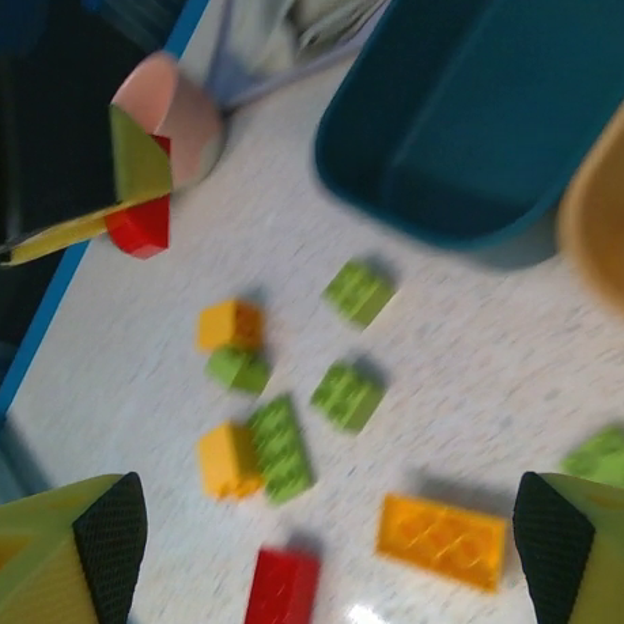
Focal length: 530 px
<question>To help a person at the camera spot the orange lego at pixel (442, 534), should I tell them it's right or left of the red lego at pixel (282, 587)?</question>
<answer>Right.</answer>
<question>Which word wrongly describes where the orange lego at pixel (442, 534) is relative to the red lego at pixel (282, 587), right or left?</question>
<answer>Left.</answer>
